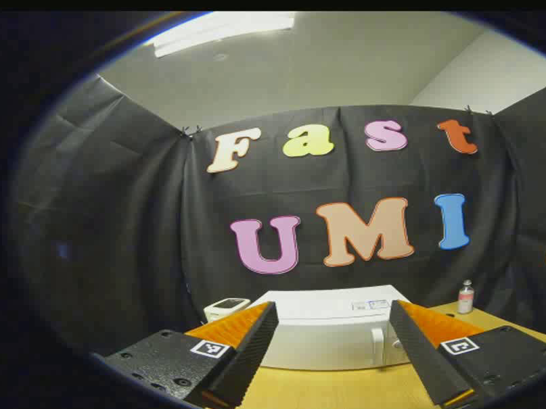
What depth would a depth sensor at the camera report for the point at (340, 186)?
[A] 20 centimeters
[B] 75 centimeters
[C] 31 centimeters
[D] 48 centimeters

[B] 75 centimeters

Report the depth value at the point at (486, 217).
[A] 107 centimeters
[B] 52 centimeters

[B] 52 centimeters

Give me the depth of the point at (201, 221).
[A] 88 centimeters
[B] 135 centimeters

[A] 88 centimeters

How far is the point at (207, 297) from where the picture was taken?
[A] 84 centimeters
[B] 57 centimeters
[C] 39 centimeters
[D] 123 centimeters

[A] 84 centimeters

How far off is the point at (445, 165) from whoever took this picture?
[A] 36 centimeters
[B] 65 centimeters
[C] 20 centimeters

[B] 65 centimeters

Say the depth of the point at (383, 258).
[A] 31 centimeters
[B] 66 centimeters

[B] 66 centimeters

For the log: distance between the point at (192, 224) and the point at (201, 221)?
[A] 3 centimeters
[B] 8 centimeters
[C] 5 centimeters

[C] 5 centimeters

